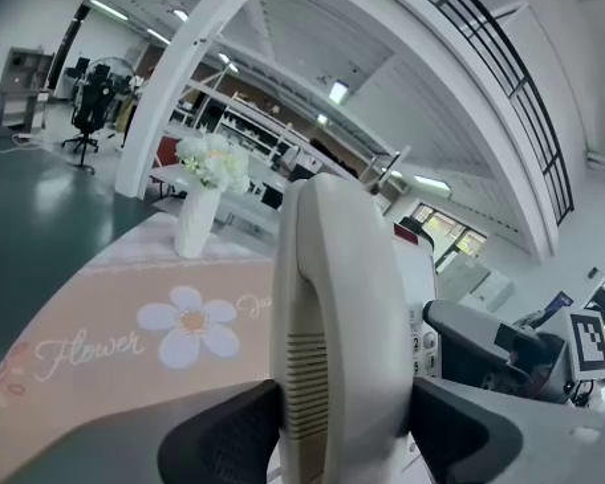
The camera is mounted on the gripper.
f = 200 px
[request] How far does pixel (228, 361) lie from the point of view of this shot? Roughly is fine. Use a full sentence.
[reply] Looking through the camera, pixel (228, 361) is about 1 foot away.
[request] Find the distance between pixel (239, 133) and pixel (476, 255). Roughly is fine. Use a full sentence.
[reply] The straight-line distance between pixel (239, 133) and pixel (476, 255) is 23 feet.
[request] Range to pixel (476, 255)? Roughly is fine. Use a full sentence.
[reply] The distance from the camera to pixel (476, 255) is 10 feet.
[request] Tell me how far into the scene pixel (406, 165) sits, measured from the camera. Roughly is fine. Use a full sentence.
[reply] Seen from the camera, pixel (406, 165) lies at a depth of 13 feet.
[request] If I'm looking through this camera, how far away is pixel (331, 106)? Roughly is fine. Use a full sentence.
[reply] Pixel (331, 106) has a depth from the camera of 5 feet.
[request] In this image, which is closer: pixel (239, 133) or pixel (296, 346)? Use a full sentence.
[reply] In the depth comparison of pixel (239, 133) and pixel (296, 346), the closer one is pixel (296, 346).
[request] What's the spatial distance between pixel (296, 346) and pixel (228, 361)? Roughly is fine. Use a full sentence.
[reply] Pixel (228, 361) lies at a distance from pixel (296, 346) of about 1 foot.
